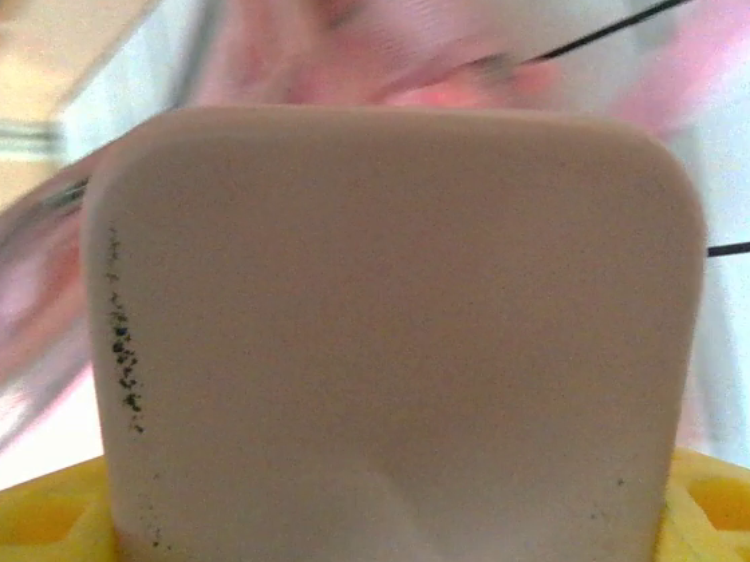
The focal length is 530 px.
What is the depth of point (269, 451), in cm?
6.1
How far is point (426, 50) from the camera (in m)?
0.29
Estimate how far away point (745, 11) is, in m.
0.19
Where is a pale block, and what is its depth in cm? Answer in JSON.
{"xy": [393, 345], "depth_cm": 5.9}
